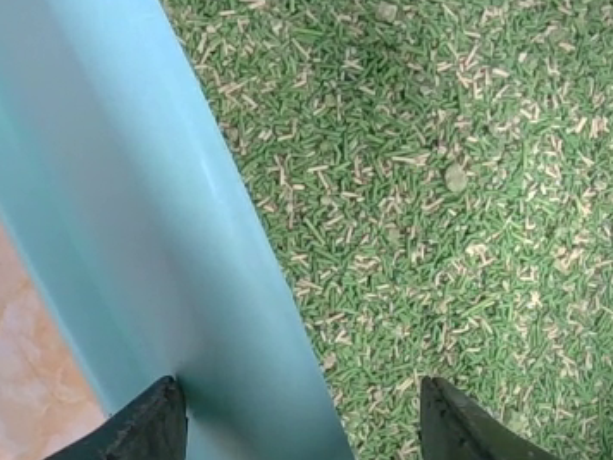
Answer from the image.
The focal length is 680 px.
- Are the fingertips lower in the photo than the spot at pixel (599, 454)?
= no
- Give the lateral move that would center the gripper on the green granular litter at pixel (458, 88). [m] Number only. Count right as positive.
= +0.060
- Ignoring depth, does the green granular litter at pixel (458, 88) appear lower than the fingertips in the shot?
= no
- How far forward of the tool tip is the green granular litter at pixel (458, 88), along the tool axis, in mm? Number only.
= 160
